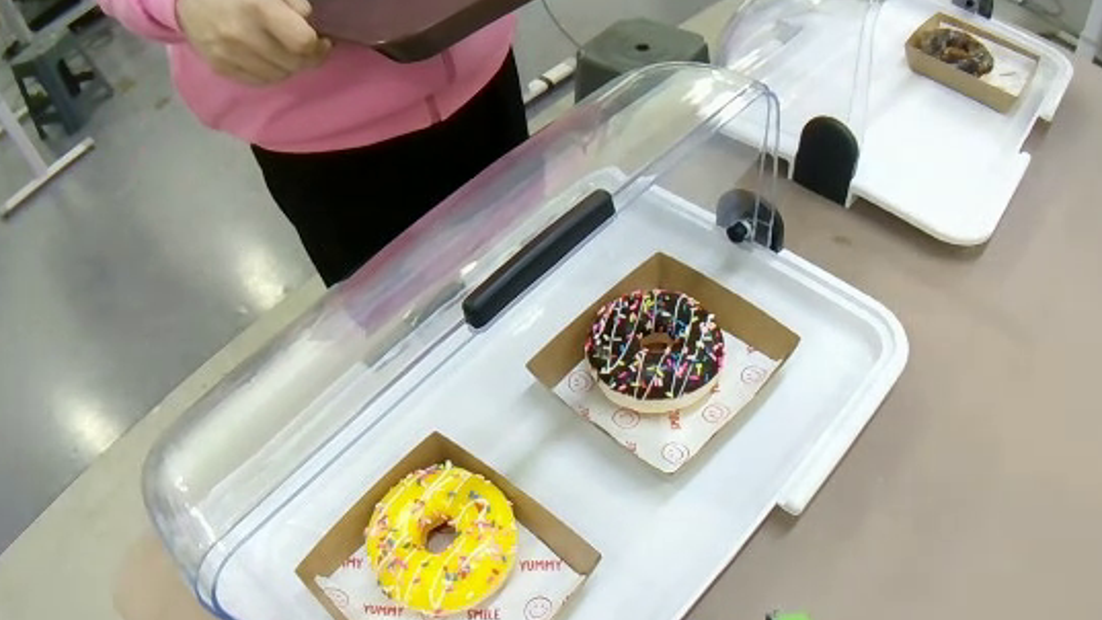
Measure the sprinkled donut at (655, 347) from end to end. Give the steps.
Real size ≈ 9.2 cm
Opposite edges: (585, 351), (723, 351)
Size in the image = 723 - 585 = 138 px
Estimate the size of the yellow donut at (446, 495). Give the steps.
Real size ≈ 9.0 cm
Opposite edges: (373, 563), (513, 516)
Size in the image = √((513 - 373)² + (563 - 516)²) = 148 px
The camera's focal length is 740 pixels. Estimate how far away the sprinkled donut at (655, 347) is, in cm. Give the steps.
Distance from the camera = focal length × real size / size in the image = 740 × 9.2 / 138 = 49.3 cm
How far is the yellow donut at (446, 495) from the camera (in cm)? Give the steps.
Distance from the camera = focal length × real size / size in the image = 740 × 9.0 / 148 = 45.0 cm
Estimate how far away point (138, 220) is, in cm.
216.2
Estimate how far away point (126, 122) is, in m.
2.546
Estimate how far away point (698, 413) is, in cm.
49.4
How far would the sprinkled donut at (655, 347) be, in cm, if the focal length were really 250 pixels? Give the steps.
Distance from the camera = focal length × real size / size in the image = 250 × 9.2 / 138 = 16.7 cm
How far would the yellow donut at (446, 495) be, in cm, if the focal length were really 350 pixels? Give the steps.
Distance from the camera = focal length × real size / size in the image = 350 × 9.0 / 148 = 21.3 cm
